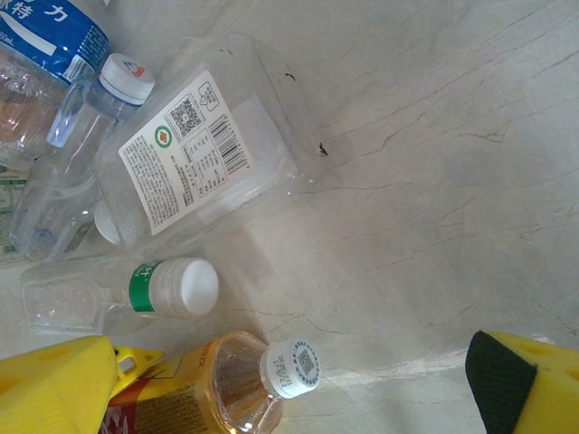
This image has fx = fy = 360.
Question: The spot at (482, 349) is how far from the spot at (339, 286)? In millimetres, please.
Answer: 137 mm

Question: Under 100 mm from the camera, the spot at (275, 136)? Reply YES or NO.
Answer: NO

Question: For this image, determine the depth of the spot at (125, 98). In millimetres, please.
Answer: 236 mm

Question: Tell me how far into the scene the spot at (339, 286) sits, measured from the camera. In millimetres, please.
Answer: 221 mm

Question: If I'm looking through this camera, how far away is the spot at (380, 325)? In millimetres, please.
Answer: 212 mm

Question: please estimate depth for the spot at (99, 379)
In millimetres, please.
Answer: 86 mm

